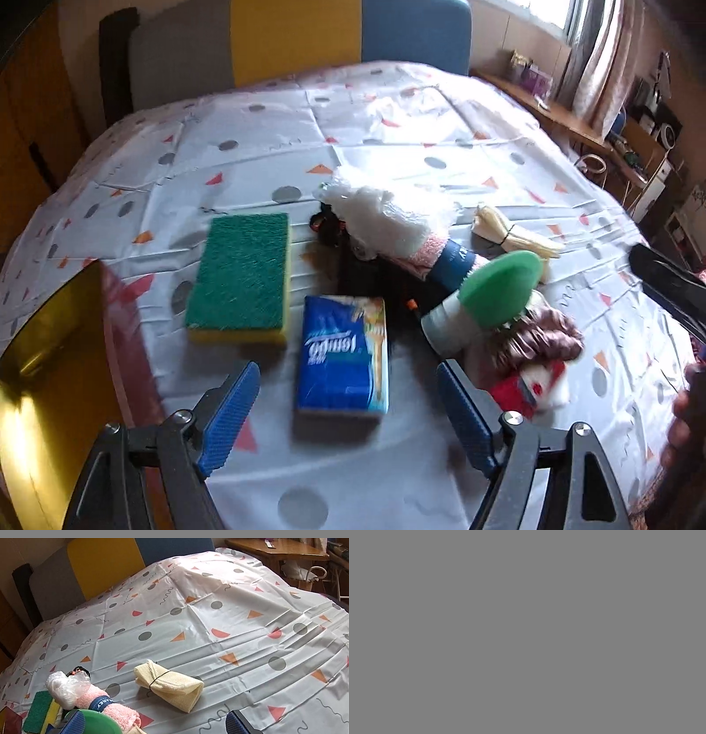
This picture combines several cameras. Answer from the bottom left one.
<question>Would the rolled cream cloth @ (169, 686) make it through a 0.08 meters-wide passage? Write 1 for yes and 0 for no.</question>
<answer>1</answer>
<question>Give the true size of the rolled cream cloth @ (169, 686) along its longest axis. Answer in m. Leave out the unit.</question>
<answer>0.105</answer>
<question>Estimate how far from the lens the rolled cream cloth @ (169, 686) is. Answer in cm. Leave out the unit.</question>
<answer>22.2</answer>
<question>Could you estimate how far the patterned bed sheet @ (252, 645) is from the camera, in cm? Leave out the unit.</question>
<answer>25.5</answer>
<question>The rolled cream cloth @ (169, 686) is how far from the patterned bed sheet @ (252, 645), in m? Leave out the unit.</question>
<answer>0.163</answer>
